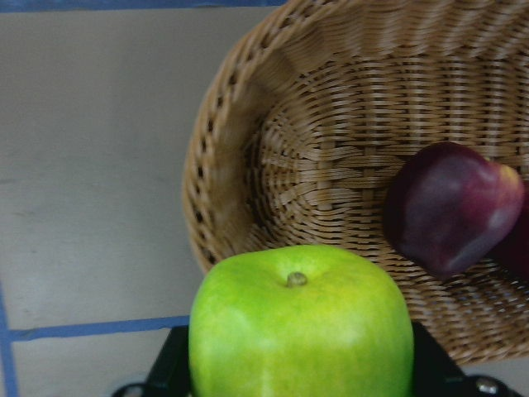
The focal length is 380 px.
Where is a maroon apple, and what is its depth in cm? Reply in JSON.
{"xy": [452, 204], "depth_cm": 23.1}
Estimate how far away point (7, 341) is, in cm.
29.5
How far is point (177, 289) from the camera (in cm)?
30.1
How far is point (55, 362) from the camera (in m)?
0.302
